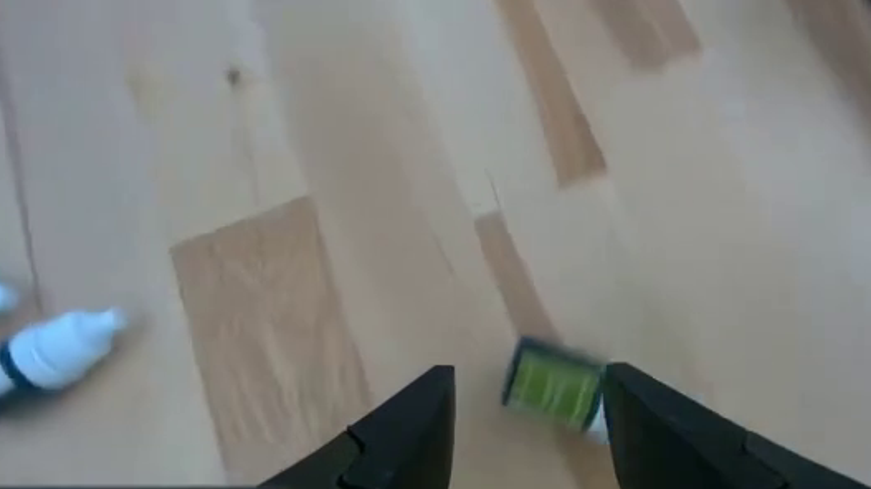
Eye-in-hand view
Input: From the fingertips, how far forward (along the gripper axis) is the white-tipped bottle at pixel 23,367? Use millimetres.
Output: 30 millimetres.
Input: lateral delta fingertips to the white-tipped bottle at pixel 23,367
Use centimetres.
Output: Left 13.3 centimetres.
